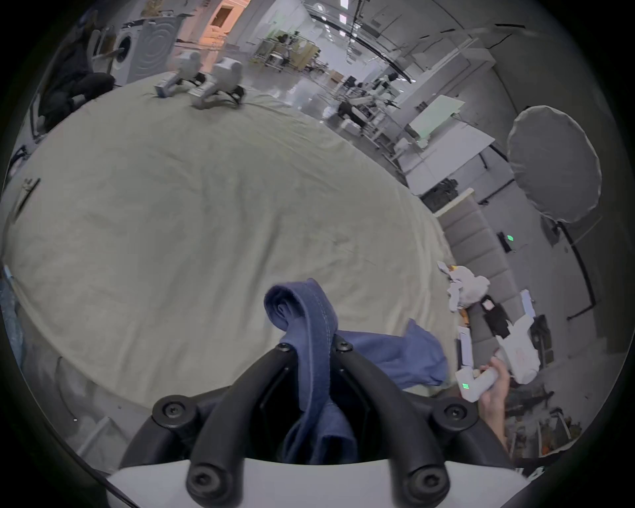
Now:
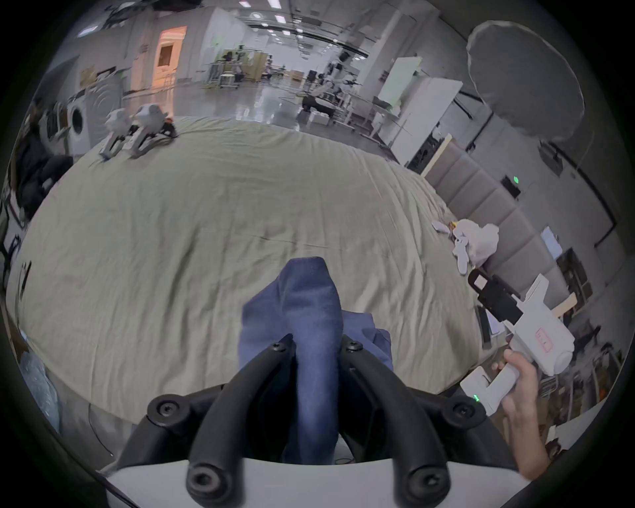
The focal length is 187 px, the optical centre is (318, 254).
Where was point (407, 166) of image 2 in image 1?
[420, 200]
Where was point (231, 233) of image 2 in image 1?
[310, 230]
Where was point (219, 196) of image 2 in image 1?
[295, 188]
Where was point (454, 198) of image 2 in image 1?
[459, 245]
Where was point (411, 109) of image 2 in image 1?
[437, 147]
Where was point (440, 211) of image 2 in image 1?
[445, 253]
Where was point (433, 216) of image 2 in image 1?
[439, 256]
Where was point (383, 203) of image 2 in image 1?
[409, 236]
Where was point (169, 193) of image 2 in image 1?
[245, 164]
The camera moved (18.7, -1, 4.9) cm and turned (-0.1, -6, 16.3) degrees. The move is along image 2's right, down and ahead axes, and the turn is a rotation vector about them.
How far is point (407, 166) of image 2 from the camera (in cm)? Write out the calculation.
Same point in image 1: (420, 200)
Lens distortion: too large to triangulate
Estimated depth: about 244.9 cm
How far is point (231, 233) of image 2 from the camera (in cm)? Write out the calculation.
Same point in image 1: (310, 230)
Lens distortion: too large to triangulate
Estimated depth: about 35.1 cm
